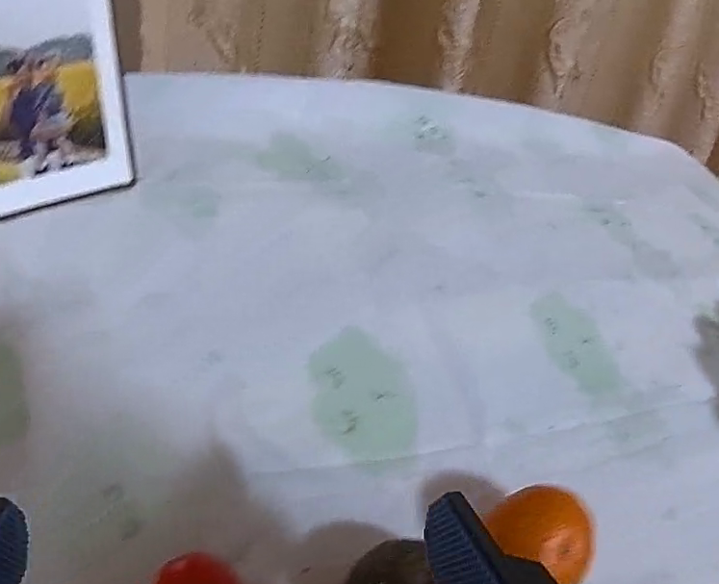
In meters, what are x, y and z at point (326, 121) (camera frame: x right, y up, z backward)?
(-0.020, 0.119, -0.405)

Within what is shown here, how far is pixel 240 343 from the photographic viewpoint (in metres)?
0.236

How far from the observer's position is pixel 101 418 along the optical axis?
0.192m

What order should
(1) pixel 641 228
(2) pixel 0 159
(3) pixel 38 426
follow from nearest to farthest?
1. (3) pixel 38 426
2. (2) pixel 0 159
3. (1) pixel 641 228

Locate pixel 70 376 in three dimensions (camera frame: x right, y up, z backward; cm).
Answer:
(-10.8, -3.1, -20.3)

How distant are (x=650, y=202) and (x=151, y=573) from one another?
1.498ft

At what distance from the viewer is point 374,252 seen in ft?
0.996

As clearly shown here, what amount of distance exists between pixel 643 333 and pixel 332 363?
187 millimetres

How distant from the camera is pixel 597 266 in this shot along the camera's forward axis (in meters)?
0.348

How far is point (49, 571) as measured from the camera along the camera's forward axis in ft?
0.472

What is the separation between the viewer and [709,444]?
0.253 metres

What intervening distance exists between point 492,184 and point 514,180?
2.5 cm

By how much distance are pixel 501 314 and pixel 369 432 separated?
0.107 metres

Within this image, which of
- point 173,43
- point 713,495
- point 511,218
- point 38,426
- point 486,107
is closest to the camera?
point 38,426

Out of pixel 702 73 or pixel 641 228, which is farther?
pixel 702 73

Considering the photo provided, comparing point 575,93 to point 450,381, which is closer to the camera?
point 450,381

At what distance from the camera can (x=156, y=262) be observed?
26.4 centimetres

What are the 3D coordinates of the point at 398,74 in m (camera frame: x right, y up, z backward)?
(0.055, 0.260, -0.681)

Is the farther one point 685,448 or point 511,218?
point 511,218

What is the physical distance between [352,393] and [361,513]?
5.3 cm

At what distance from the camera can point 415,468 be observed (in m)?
0.208

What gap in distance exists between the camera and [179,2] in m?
0.552

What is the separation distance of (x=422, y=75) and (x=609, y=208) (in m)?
0.315
